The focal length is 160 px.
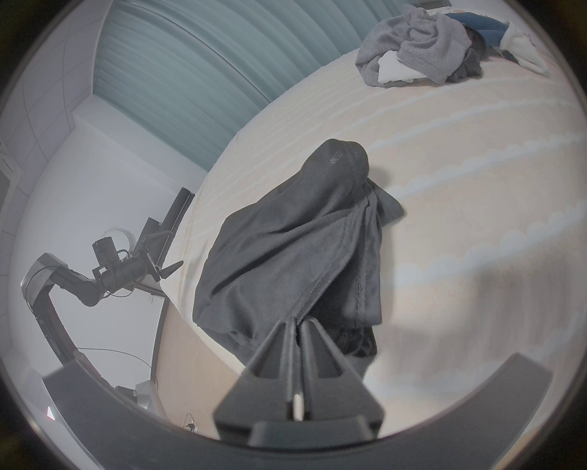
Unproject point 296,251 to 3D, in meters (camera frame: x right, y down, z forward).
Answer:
(0.002, 0.016, 0.149)

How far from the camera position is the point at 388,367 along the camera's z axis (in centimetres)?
7.6

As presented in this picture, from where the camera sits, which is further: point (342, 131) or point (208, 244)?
point (208, 244)

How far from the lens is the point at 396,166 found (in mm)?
136

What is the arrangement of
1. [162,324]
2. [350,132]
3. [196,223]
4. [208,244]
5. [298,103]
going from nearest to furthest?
[350,132] < [208,244] < [298,103] < [196,223] < [162,324]

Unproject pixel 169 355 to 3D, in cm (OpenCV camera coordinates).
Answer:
(-161.4, 155.0, 141.2)

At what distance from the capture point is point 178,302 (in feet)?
1.249

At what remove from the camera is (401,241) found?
0.109 m

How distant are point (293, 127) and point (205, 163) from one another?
95.14 inches

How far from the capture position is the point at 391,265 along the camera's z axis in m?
0.106

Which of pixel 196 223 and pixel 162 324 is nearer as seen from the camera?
pixel 196 223

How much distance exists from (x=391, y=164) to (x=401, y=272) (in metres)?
0.111

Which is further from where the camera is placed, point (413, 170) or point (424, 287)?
point (413, 170)

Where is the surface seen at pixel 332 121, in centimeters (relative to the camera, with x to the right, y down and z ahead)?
(7.2, -21.2, 25.4)

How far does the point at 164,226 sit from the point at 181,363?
68.20 inches

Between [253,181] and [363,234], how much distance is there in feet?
1.003

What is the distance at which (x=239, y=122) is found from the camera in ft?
4.954

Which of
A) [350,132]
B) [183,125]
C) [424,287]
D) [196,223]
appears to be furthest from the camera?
[183,125]

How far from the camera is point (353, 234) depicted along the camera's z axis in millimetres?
119

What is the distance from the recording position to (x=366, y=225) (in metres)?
0.121

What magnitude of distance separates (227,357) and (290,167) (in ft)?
1.030

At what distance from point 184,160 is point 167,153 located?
297 millimetres

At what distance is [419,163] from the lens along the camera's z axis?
120mm
